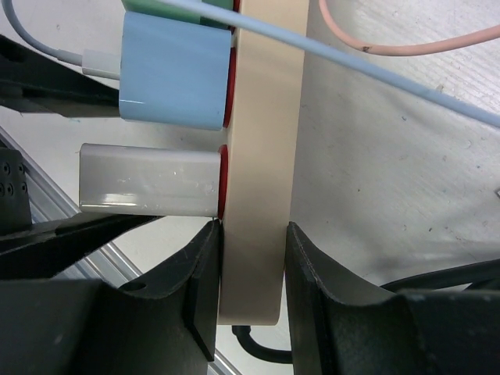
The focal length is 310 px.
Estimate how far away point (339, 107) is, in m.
0.18
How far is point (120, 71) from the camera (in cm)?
11.8
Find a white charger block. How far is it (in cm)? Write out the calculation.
Pixel: (123, 180)
Edge pixels: (80, 177), (218, 186)
Size in the image = √((218 − 80)² + (186 − 177)²) = 138 px
Physical size ≈ 5.4 cm
Distance from the camera = focal length × physical size ÷ size in the image = 310 × 5.4 ÷ 138 = 12.1 cm
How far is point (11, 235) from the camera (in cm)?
12.2
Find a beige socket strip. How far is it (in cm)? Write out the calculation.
Pixel: (269, 66)
Edge pixels: (245, 323), (271, 39)
Size in the image = √((271 − 245)² + (323 − 39)²) = 285 px
Physical size ≈ 12.1 cm
Distance from the camera = focal length × physical size ÷ size in the image = 310 × 12.1 ÷ 285 = 13.2 cm
